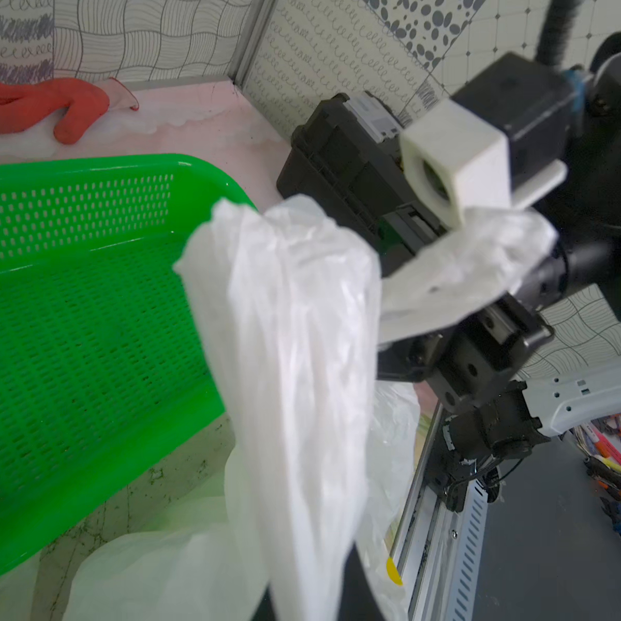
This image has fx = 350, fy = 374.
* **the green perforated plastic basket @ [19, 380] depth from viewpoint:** 30.7 cm
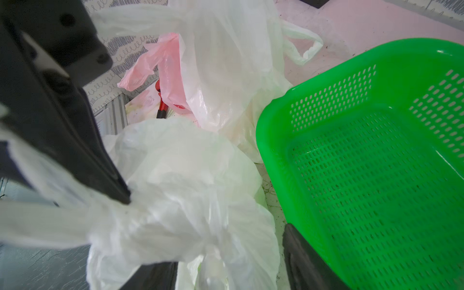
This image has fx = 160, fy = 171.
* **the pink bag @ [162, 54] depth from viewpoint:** 29.1 cm
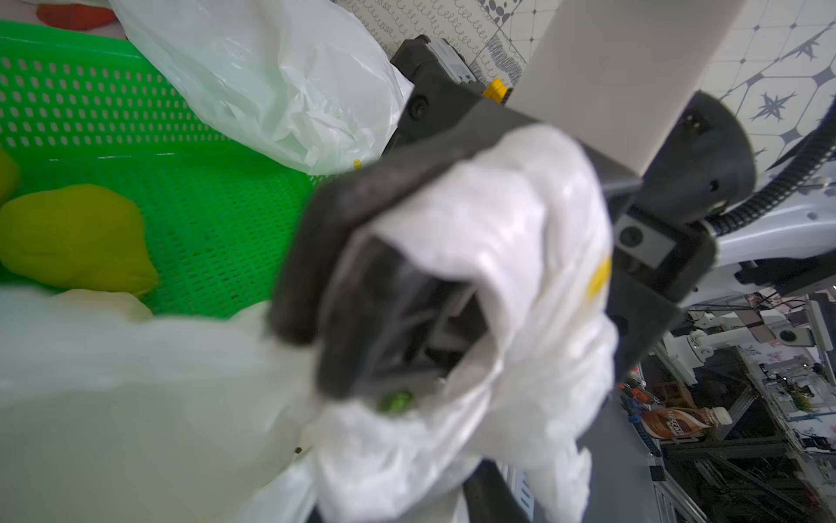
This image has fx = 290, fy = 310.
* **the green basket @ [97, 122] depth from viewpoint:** 26.0 cm
